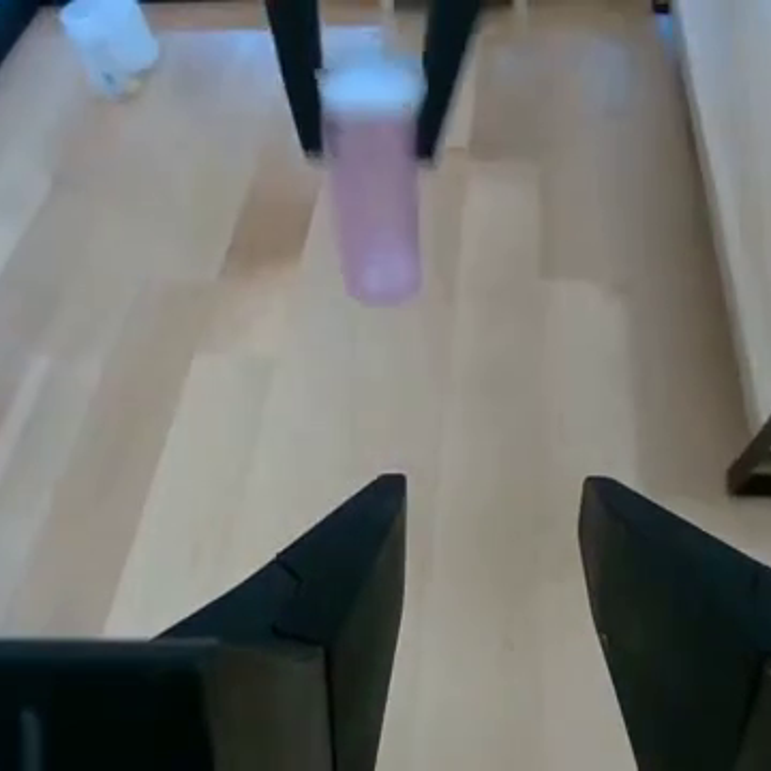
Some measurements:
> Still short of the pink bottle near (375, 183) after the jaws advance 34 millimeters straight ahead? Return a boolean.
True
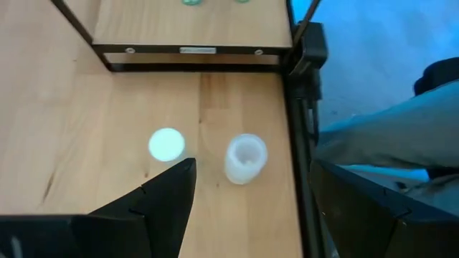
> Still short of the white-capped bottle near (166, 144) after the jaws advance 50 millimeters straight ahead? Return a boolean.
True
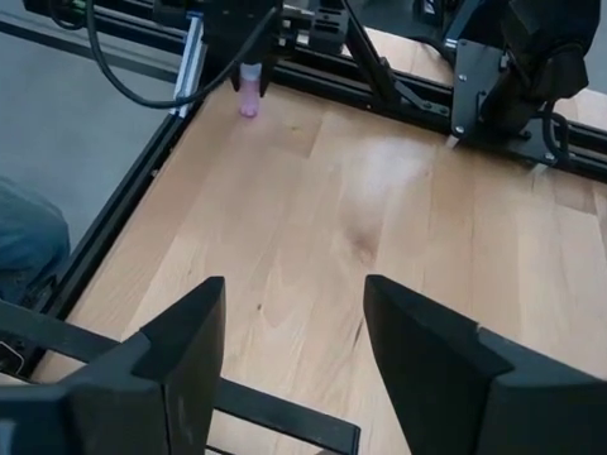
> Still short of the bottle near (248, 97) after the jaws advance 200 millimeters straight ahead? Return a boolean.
True
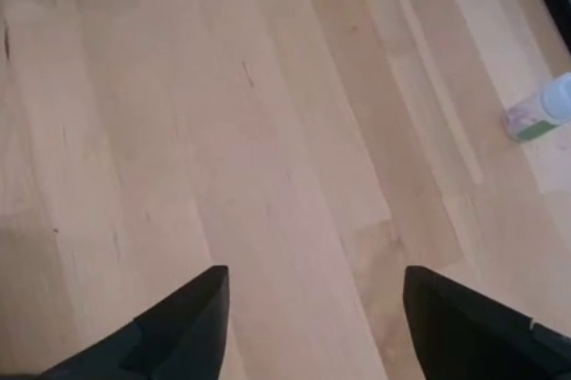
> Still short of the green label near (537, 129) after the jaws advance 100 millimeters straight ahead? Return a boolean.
True
